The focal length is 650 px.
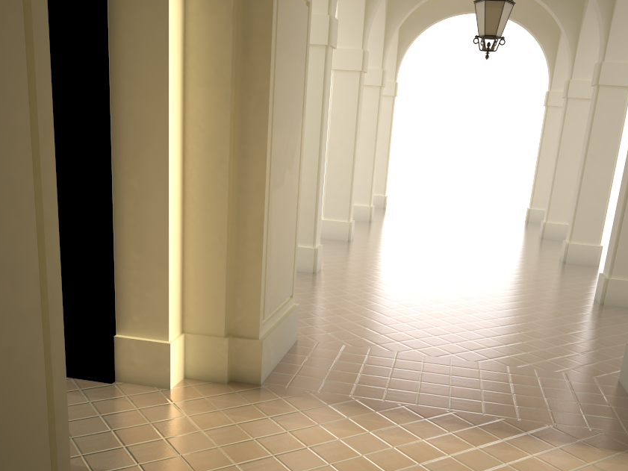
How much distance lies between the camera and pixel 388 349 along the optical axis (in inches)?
285

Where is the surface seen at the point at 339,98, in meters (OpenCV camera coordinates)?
(0.55, -2.88, 14.53)

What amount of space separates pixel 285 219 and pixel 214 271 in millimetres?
1049

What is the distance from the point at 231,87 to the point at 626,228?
711cm

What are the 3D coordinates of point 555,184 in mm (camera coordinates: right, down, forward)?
(6331, -1307, 17467)

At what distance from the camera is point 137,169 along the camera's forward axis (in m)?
5.54

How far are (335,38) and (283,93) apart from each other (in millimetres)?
5175

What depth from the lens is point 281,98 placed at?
6038 mm

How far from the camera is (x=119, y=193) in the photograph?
221 inches

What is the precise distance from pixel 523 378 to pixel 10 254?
548cm

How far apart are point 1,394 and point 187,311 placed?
3540 mm

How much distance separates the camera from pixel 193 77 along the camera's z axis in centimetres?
565

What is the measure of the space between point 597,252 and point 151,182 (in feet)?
36.3

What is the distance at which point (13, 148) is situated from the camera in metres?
2.44

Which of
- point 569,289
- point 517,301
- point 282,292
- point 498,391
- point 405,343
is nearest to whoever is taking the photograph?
point 498,391

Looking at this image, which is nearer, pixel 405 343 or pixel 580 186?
pixel 405 343

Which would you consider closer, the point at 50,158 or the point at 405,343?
the point at 50,158

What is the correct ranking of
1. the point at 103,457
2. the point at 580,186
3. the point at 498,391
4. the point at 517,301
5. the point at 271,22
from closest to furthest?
the point at 103,457 → the point at 271,22 → the point at 498,391 → the point at 517,301 → the point at 580,186

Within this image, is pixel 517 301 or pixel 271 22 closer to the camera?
pixel 271 22

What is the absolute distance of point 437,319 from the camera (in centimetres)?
866

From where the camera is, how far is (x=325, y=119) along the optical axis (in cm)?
1092

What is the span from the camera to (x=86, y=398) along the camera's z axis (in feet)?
17.7

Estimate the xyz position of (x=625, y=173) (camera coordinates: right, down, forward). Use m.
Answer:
(4.77, -0.93, 10.20)
